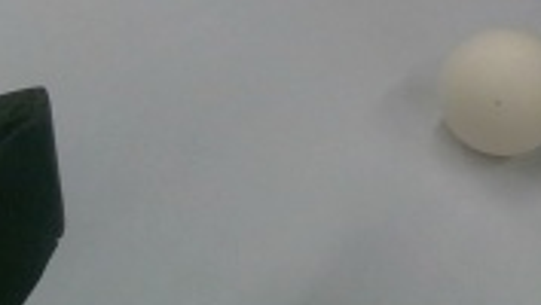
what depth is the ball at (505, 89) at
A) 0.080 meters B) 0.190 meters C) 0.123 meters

B)

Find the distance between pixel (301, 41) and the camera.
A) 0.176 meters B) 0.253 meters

B)

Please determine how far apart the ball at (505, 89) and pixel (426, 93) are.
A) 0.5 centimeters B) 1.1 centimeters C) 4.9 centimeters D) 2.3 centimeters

C)

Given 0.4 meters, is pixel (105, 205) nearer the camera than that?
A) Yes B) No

A)

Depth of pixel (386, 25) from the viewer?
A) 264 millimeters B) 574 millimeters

A)

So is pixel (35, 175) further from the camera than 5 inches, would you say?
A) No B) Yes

A)

